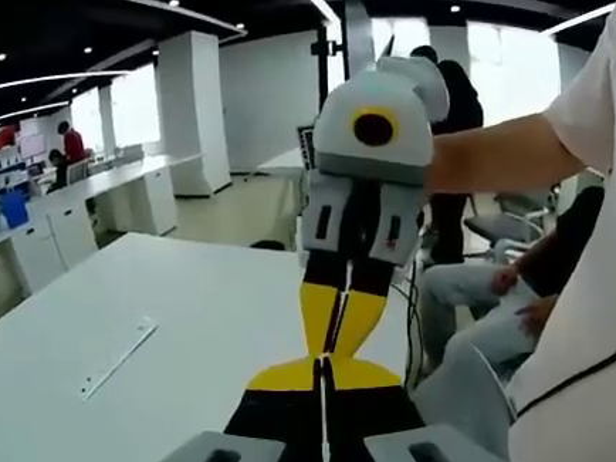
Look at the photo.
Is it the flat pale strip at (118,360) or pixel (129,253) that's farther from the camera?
That would be pixel (129,253).
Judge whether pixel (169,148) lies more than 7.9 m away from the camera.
no
